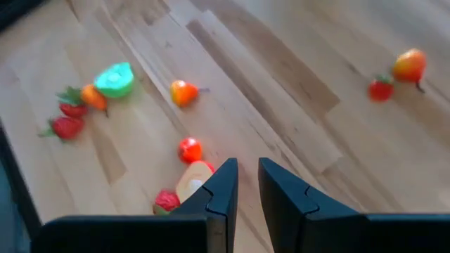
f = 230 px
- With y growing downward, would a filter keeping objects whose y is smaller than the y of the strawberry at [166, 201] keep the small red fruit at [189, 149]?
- Yes.
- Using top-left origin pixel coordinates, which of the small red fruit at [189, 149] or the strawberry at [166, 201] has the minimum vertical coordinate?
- The small red fruit.
